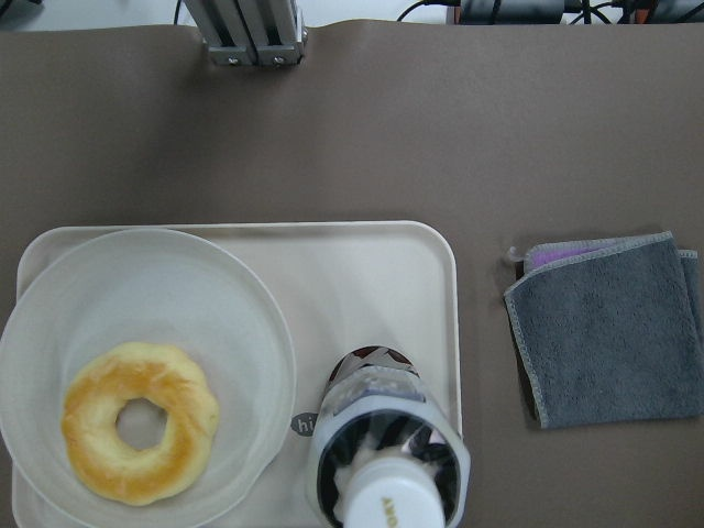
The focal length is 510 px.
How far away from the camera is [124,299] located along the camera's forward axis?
36.0 cm

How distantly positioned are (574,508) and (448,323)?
154 millimetres

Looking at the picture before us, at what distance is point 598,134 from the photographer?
1.227 feet

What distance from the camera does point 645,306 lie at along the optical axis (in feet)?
1.166

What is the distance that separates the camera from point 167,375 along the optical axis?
0.328m

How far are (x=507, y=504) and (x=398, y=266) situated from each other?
18.1 centimetres

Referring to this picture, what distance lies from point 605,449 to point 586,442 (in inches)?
0.54

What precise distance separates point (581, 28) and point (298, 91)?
0.711 feet

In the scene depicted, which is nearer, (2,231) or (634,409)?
(634,409)

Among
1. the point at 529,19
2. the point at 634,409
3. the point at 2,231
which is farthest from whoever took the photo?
the point at 529,19

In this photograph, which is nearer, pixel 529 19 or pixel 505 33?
pixel 505 33

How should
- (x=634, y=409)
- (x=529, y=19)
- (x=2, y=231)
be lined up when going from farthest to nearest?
(x=529, y=19) > (x=2, y=231) > (x=634, y=409)

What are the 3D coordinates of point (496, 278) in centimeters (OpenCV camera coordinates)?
(10.3, 1.2, 36.6)

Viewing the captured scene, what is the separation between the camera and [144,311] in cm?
36.0

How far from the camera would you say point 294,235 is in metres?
0.366

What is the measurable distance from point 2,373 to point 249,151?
0.225m

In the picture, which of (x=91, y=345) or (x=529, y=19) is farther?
(x=529, y=19)

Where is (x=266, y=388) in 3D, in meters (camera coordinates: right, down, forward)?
(-0.060, 0.088, 0.354)

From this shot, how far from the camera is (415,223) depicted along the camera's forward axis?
1.188 feet

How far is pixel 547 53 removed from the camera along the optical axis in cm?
37.8

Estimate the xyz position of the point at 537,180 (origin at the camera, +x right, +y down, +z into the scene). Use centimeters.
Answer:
(13.4, -6.0, 37.1)

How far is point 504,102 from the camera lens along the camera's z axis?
0.376m

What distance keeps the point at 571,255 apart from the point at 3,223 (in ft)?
1.342
